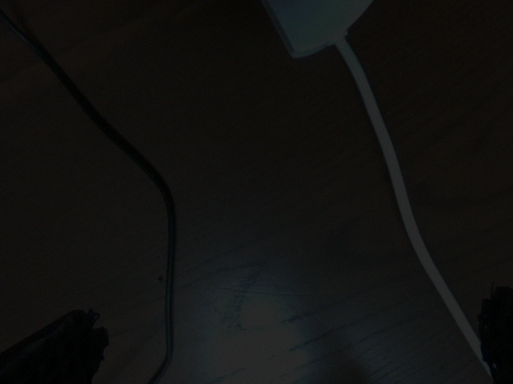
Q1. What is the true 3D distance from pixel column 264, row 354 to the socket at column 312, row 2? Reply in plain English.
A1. From pixel column 264, row 354 to the socket at column 312, row 2 it is 251 millimetres.

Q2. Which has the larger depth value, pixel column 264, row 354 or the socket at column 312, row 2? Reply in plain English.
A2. Of pixel column 264, row 354 and the socket at column 312, row 2, the one with the larger depth is pixel column 264, row 354.

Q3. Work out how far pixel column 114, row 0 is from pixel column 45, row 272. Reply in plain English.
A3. A straight line from pixel column 114, row 0 to pixel column 45, row 272 would be 199 millimetres long.

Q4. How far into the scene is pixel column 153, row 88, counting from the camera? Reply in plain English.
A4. The depth of pixel column 153, row 88 is 274 millimetres.

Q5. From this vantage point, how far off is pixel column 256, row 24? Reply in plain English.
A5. From the look of it, pixel column 256, row 24 is 269 millimetres from the camera.

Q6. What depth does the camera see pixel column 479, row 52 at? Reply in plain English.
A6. Pixel column 479, row 52 has a depth from the camera of 270 millimetres.

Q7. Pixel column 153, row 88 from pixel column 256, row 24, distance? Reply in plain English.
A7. The 3D distance between pixel column 153, row 88 and pixel column 256, row 24 comes to 84 millimetres.

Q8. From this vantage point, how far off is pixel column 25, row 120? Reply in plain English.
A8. Pixel column 25, row 120 has a depth from the camera of 278 millimetres.

